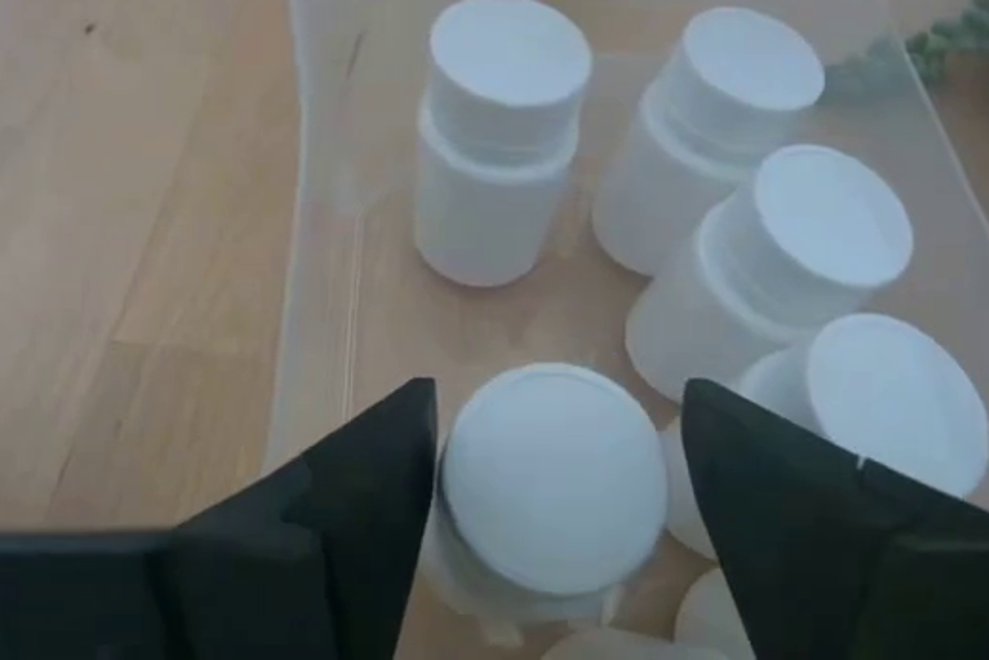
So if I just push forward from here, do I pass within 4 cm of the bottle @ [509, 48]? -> no
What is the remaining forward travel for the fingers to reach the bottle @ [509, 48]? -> ~5.0 cm
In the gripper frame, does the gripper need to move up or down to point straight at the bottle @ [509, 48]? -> up
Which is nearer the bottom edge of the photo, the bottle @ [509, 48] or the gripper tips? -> the gripper tips
